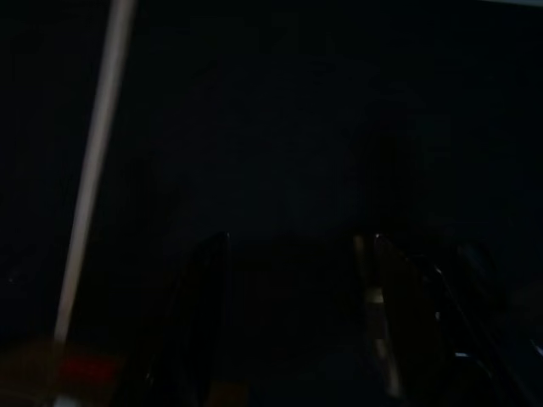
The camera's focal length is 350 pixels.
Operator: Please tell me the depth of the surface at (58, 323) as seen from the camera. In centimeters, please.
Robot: 64.0cm.
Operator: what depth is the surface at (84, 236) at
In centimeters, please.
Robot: 63.0cm.
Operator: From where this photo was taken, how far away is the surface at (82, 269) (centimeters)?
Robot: 62.9cm.
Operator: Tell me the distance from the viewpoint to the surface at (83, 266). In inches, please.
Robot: 24.8in.
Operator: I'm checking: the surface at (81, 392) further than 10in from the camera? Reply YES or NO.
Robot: YES.
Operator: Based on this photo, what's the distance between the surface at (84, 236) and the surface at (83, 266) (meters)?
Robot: 0.054m.
